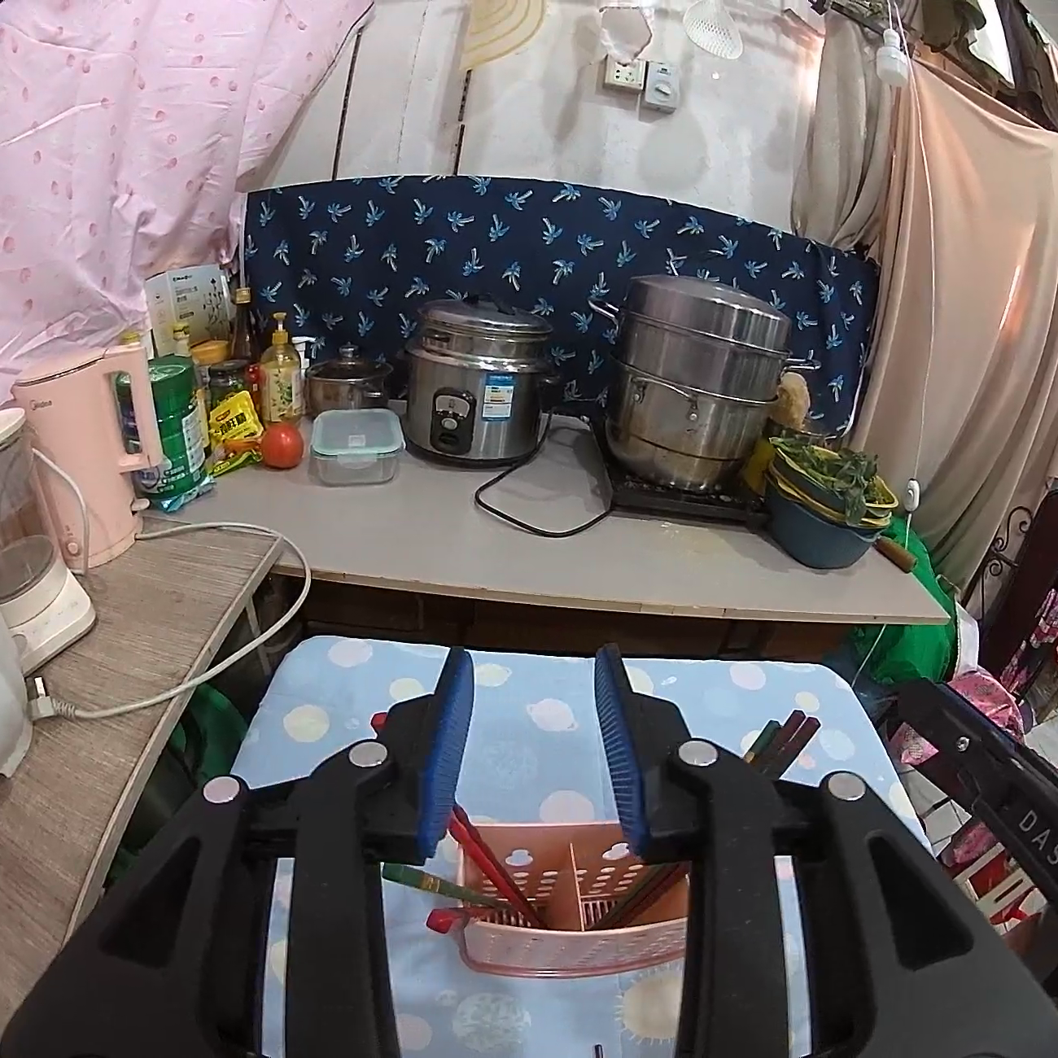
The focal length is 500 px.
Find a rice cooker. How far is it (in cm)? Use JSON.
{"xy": [478, 365], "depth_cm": 75.1}
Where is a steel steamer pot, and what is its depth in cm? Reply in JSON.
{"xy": [700, 347], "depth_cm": 66.0}
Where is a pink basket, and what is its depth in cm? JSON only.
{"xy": [596, 876], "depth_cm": 27.0}
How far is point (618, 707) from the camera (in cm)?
9.7
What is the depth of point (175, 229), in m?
0.636
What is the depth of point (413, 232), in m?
0.878
